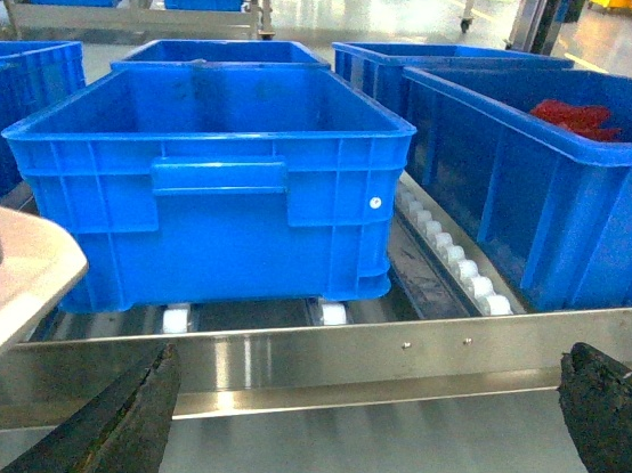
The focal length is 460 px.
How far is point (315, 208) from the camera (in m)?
0.387
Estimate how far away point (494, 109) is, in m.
0.481
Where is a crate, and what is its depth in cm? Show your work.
Pixel: (211, 181)
Endpoints: (35, 193), (399, 175)
Size in the image = sqrt((399 - 35)^2 + (193 - 175)^2) = 364 px
Actual size ≈ 29.0 cm
Distance = focal length * actual size / size in the image = 460 * 29.0 / 364 = 36.6 cm
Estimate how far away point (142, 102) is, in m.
0.714
